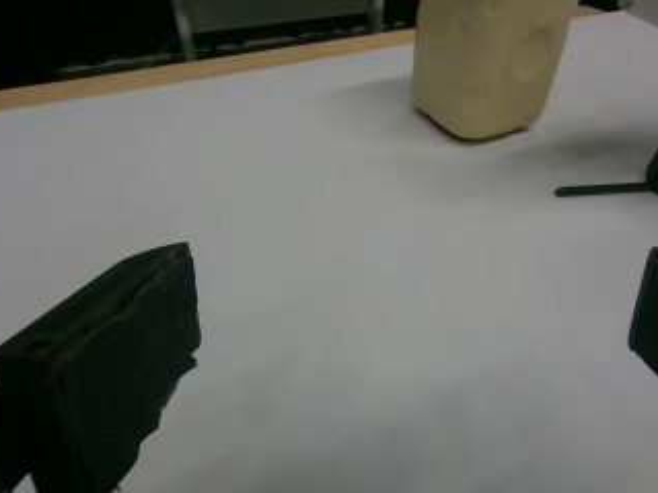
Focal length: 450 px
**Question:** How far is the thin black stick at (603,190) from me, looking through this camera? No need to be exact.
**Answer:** 27 centimetres

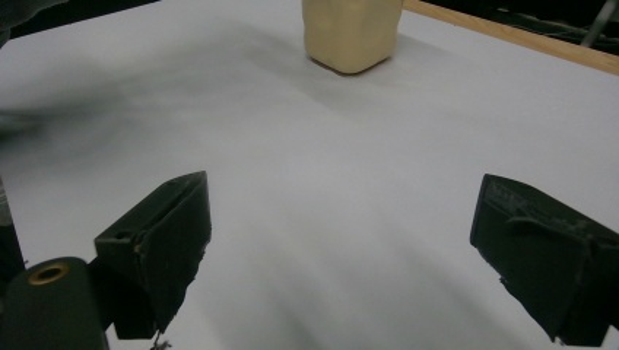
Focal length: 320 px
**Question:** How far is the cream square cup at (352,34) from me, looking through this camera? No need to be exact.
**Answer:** 30 centimetres

